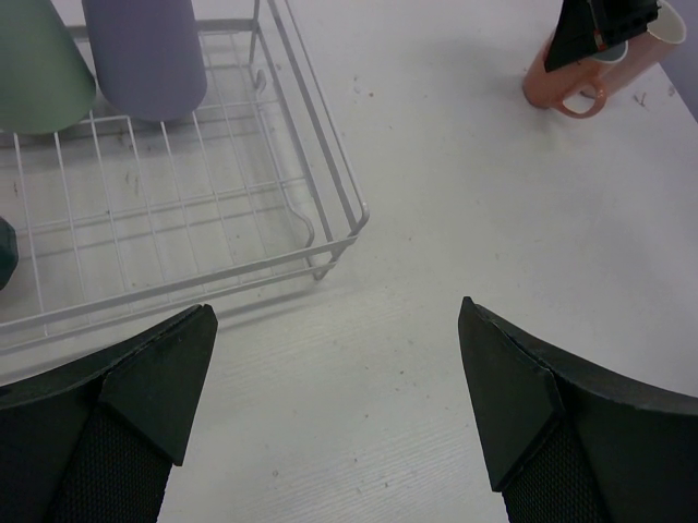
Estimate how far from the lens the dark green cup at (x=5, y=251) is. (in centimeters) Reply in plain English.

Measured from the camera, the dark green cup at (x=5, y=251) is 27.4 centimeters away.

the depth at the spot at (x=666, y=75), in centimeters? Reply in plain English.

From the lens, the spot at (x=666, y=75) is about 68.1 centimeters away.

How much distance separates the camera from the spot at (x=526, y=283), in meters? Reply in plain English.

The distance from the camera to the spot at (x=526, y=283) is 0.456 meters.

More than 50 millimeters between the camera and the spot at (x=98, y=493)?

Yep

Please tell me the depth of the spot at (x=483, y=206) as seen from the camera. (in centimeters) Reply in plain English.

Measured from the camera, the spot at (x=483, y=206) is 47.7 centimeters away.

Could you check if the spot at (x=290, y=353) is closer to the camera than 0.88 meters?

Yep

